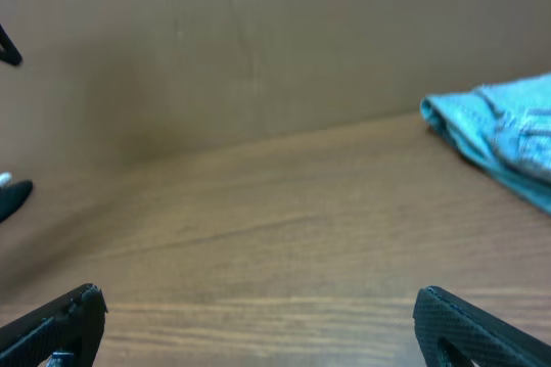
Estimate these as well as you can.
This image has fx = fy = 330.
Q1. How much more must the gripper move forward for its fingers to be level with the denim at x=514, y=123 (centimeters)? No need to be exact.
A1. Approx. 25 cm.

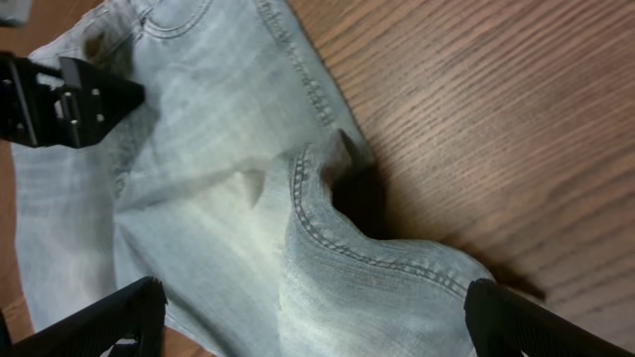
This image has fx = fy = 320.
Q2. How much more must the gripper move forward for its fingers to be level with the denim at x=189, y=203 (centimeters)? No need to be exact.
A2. Approx. 18 cm.

